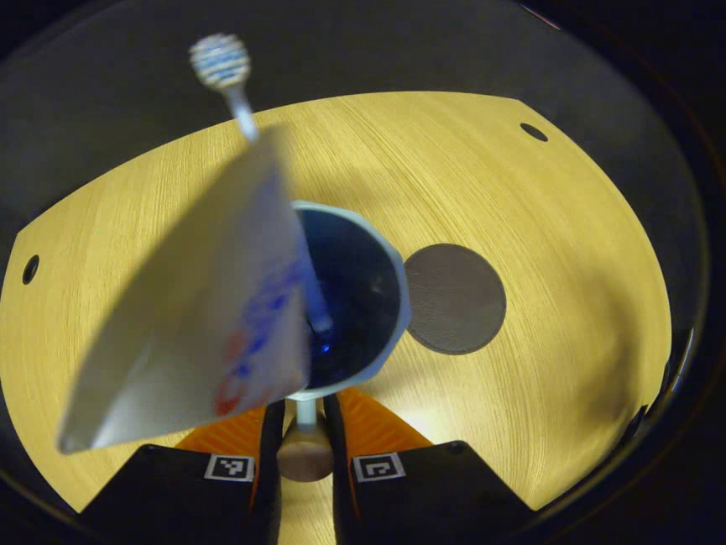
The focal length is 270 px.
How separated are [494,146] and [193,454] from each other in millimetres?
385

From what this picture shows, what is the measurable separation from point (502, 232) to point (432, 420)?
0.184m

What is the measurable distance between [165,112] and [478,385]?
486 mm

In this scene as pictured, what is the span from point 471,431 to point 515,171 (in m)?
0.291

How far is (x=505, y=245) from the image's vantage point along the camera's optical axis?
0.216 meters

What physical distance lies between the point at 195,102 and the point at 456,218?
35.6 centimetres

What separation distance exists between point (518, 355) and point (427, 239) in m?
0.133

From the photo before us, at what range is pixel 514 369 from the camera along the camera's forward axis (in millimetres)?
180

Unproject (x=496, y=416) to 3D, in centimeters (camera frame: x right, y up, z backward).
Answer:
(11.5, -12.5, -16.6)

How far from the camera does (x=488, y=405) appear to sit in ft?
0.557

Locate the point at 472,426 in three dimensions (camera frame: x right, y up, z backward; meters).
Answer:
(0.093, -0.130, -0.163)

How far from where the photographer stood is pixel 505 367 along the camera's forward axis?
180 mm

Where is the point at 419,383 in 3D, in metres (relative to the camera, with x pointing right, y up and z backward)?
(0.044, -0.088, -0.176)

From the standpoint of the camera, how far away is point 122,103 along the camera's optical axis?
16.8 cm

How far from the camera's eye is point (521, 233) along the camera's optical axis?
0.221 meters

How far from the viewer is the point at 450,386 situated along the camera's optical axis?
17.5cm

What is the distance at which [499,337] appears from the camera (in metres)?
0.189

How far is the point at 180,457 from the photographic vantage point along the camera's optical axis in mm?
48
